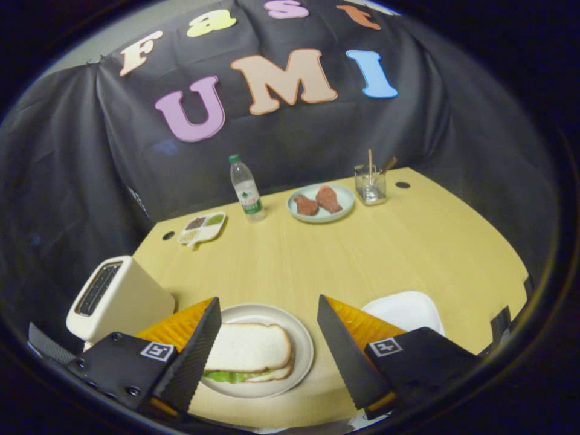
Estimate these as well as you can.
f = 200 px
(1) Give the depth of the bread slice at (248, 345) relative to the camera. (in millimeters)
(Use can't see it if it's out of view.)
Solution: 234
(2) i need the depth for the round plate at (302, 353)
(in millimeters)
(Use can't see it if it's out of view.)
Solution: 227
